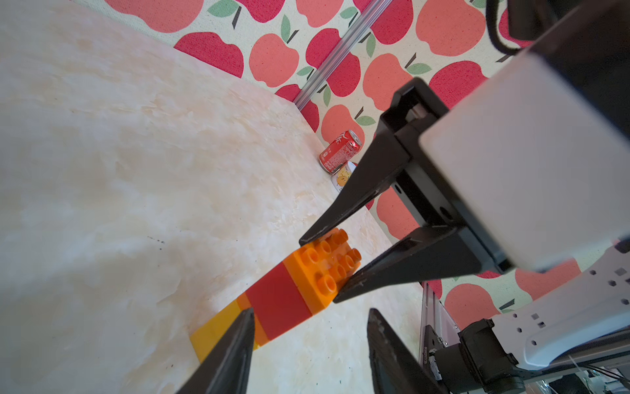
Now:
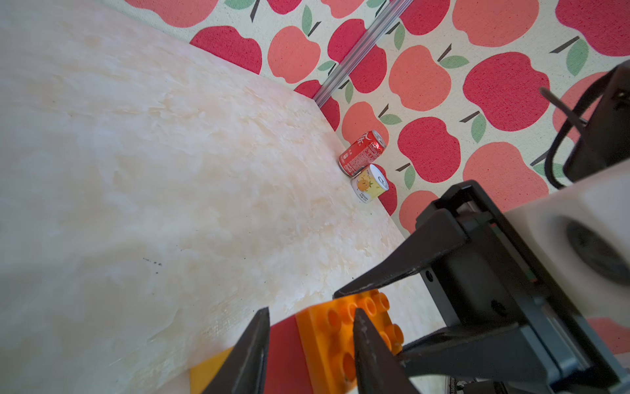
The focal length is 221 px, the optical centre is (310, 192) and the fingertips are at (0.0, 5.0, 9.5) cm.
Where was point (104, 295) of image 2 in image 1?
[116, 264]
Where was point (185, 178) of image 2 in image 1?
[179, 170]
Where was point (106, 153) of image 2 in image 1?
[107, 146]
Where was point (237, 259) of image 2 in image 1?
[230, 240]
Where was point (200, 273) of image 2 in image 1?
[198, 251]
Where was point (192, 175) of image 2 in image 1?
[185, 168]
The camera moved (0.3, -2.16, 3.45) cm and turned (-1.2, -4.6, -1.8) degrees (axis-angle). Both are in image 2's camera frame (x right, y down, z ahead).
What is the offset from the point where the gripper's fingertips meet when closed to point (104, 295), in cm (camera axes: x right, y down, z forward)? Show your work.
Same point in image 1: (116, 264)
Lens distortion: small
Corrected for the turn = (116, 264) rotated by (1.2, 4.6, 1.8) degrees = (145, 249)
Shift in y = 249 - 295 = -46 px
Pixels from centre = 249 - 192 = 57 px
Depth = (focal length × move down - pixels from centre × move ahead) / shift = (221 × (-2.16) - 57 × 3.45) / (-46) = (-477.36 - 196.65) / (-46) = -674.01 / (-46) = 14.7 cm
Right of the camera ≈ -13.8 cm
Down from the camera ≈ 6.4 cm
Offset = (right, down, depth) - fingertips = (-13.8, 6.4, 14.7) - (0.0, 5.0, 9.5) = (-13.8, 1.4, 5.2) cm
If I closed now, would that point be between the fingertips? no
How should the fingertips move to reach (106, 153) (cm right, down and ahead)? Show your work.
Same point in image 1: (107, 146)
Lens distortion: small
Corrected for the turn = (107, 146) rotated by (1.2, 4.6, 1.8) degrees = (138, 139)
Shift in x = 138 - 106 = 32 px
Pixels from centre = 138 - 310 = -172 px
Depth = (focal length × move right - pixels from centre × move ahead) / shift = (221 × 0.3 - (-172) × 3.45) / 32 = (66.3 - (-593.4)) / 32 = 659.7 / 32 = 20.6 cm
Right of the camera ≈ -19.1 cm
Down from the camera ≈ -3.4 cm
Offset = (right, down, depth) - fingertips = (-19.1, -3.4, 20.6) - (0.0, 5.0, 9.5) = (-19.1, -8.4, 11.1) cm
If I closed now, would that point be between the fingertips? no
